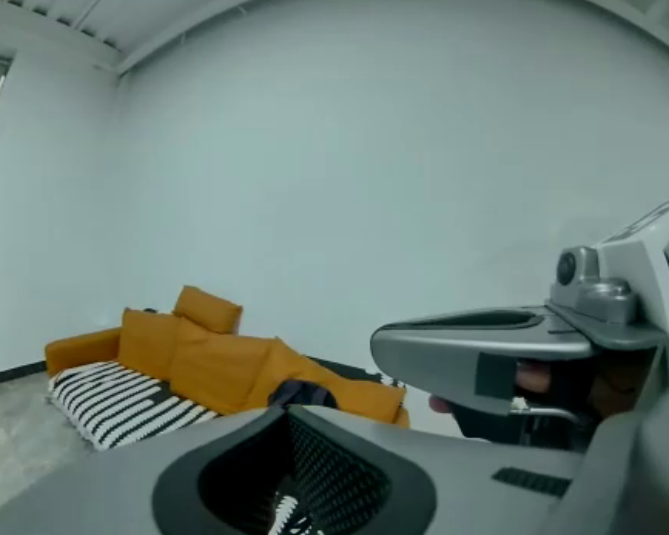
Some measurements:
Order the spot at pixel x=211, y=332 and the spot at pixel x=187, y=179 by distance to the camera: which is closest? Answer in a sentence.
The spot at pixel x=211, y=332 is closer to the camera.

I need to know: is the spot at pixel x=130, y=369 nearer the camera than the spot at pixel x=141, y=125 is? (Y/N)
Y

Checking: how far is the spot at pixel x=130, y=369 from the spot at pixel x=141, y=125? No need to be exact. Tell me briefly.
181 centimeters

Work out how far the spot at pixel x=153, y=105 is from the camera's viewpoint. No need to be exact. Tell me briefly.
Somewhere near 126 centimeters.

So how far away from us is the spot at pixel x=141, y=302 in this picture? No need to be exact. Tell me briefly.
Estimated at 119 centimeters.

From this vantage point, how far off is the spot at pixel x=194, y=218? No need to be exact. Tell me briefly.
Somewhere near 111 centimeters.

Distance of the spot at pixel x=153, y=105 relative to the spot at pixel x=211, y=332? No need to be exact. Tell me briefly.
Close to 180 centimeters.

